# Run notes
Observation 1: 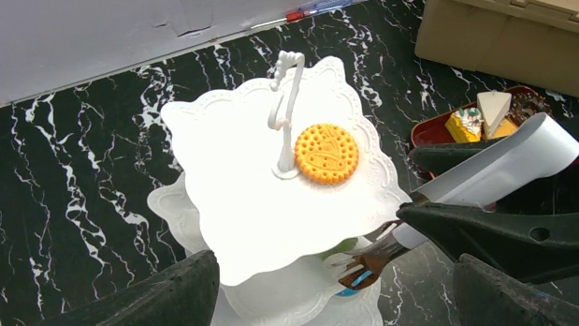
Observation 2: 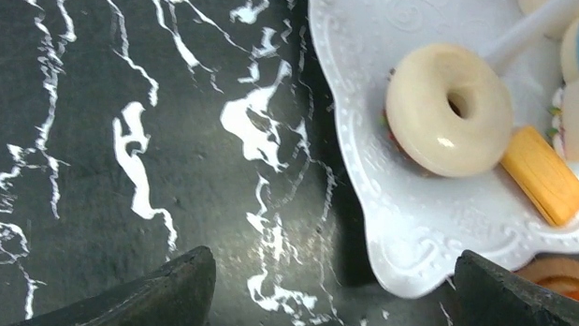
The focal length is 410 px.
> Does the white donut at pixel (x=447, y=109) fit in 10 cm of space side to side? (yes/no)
yes
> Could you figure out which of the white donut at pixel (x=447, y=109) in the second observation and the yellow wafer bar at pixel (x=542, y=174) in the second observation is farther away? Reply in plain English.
I think the yellow wafer bar.
